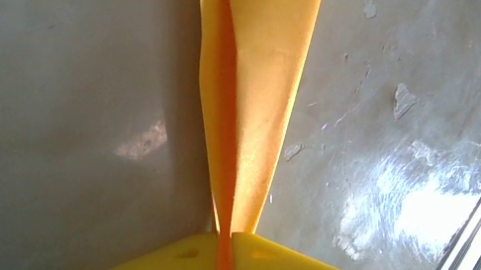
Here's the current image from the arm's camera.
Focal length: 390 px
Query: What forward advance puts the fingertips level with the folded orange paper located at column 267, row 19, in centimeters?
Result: The gripper's remaining advance to be level with the folded orange paper located at column 267, row 19 is 2.4 centimeters.
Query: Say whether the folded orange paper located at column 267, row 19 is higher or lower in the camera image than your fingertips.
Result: In the camera image, the folded orange paper located at column 267, row 19 appears higher than the fingertips.
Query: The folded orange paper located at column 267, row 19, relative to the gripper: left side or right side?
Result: In the photo, the folded orange paper located at column 267, row 19 is found to the right of the gripper.
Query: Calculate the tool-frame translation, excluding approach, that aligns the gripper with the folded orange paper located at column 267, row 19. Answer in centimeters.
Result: To line the gripper up with the folded orange paper located at column 267, row 19 in its own frame, it should move 1.0 centimeters to the right and 5.1 centimeters up.
